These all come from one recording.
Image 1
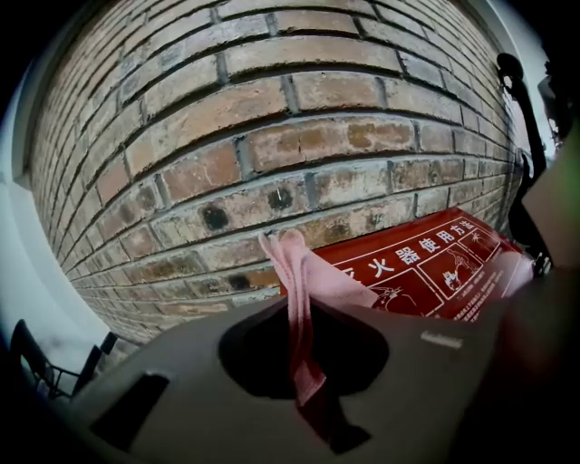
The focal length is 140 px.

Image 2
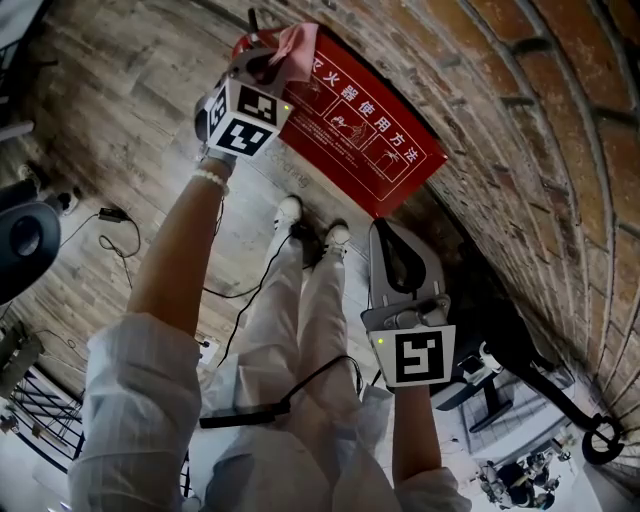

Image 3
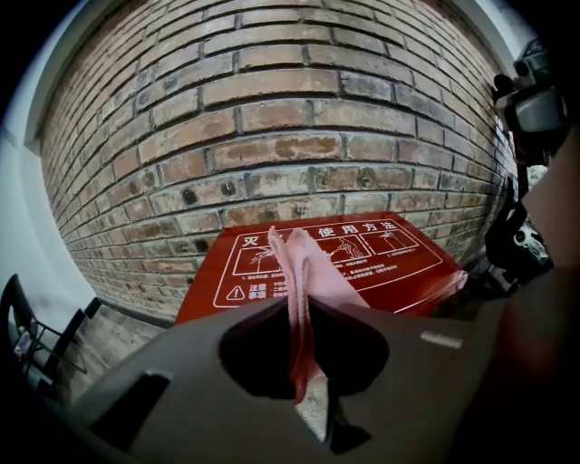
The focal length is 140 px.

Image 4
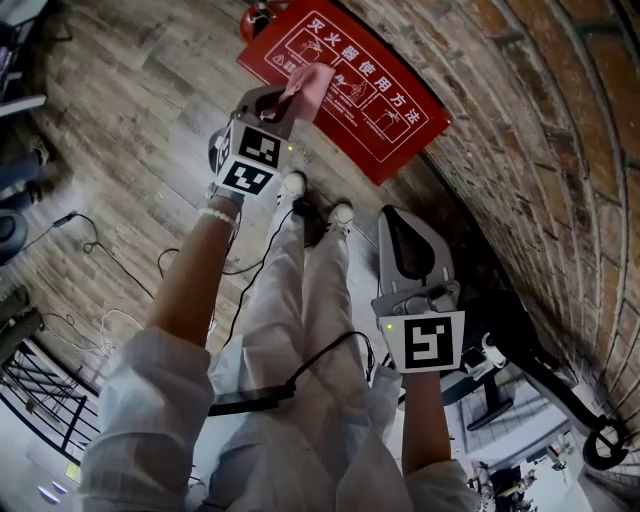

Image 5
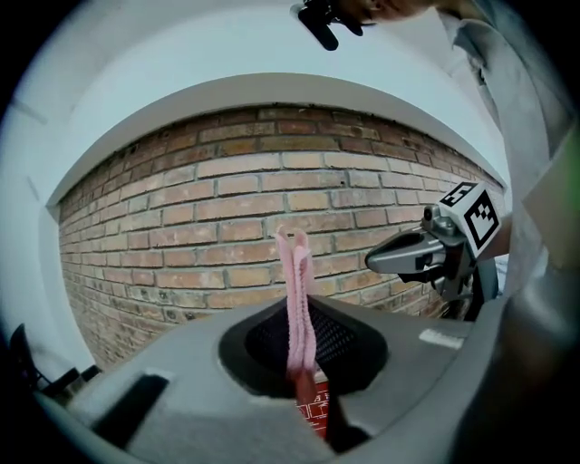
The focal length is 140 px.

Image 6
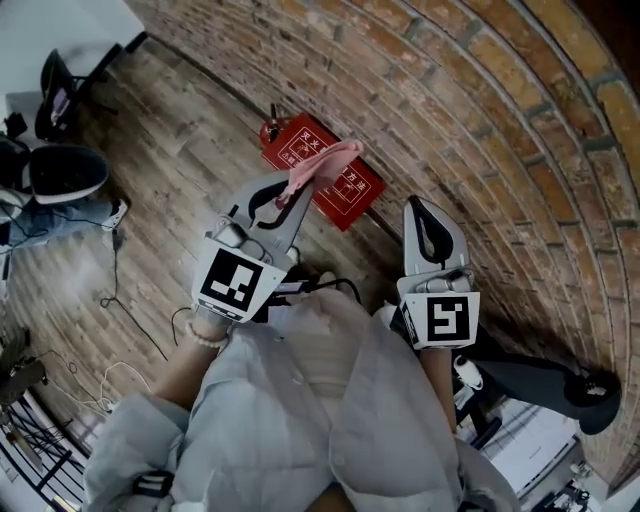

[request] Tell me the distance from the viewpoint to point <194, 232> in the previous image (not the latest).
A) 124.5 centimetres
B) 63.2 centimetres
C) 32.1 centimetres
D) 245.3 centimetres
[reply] C
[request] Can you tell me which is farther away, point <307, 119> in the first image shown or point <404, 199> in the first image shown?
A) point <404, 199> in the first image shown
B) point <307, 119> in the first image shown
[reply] A
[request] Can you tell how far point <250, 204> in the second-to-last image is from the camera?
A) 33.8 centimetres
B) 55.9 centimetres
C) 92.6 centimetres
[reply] A
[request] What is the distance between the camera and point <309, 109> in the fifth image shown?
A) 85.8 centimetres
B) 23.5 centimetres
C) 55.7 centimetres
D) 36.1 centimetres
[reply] D
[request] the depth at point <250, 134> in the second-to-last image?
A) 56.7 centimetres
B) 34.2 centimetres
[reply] B
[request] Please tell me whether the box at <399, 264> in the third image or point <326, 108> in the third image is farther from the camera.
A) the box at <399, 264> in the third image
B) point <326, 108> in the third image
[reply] B
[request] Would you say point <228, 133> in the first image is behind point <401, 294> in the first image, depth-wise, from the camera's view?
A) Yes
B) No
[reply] A
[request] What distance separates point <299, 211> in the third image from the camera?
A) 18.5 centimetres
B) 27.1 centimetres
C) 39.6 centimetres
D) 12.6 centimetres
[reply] B
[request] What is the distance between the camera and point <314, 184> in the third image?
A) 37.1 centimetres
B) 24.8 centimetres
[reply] B
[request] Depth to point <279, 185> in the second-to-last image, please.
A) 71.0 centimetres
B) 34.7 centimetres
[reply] B
